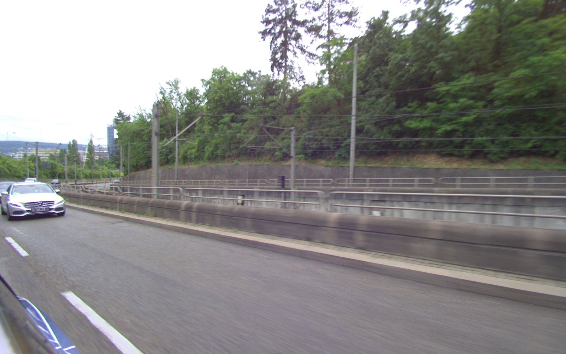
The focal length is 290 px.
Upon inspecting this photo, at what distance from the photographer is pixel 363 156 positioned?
84.7 feet

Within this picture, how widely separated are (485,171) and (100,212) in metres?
21.2

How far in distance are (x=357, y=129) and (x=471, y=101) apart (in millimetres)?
9200

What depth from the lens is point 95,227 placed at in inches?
365

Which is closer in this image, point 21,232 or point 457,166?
point 21,232

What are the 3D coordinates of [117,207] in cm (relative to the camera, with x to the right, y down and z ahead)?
(-687, 130, 1255)

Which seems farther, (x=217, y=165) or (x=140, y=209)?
(x=217, y=165)

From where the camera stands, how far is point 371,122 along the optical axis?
79.8 feet

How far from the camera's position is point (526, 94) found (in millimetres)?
17963

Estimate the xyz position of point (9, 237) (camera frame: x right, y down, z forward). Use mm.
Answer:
(-7249, 1608, 7931)

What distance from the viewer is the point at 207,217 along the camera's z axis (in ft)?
26.8

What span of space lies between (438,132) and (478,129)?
92.5 inches

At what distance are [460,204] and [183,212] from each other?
35.4 ft

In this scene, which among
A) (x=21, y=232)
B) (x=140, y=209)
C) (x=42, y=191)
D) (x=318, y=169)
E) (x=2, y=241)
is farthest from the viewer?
(x=318, y=169)

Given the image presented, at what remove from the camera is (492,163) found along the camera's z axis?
1926 centimetres

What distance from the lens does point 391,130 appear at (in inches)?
931

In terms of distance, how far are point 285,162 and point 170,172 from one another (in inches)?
983

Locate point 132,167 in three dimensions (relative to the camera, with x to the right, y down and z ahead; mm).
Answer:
(-36395, -2001, 73102)

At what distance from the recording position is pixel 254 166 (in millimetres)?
32265

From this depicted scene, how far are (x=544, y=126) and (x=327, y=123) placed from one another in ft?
49.3

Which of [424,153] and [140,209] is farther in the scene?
[424,153]

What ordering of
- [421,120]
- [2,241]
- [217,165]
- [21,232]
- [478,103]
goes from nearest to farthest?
[2,241]
[21,232]
[478,103]
[421,120]
[217,165]

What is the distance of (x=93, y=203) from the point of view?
1466 centimetres
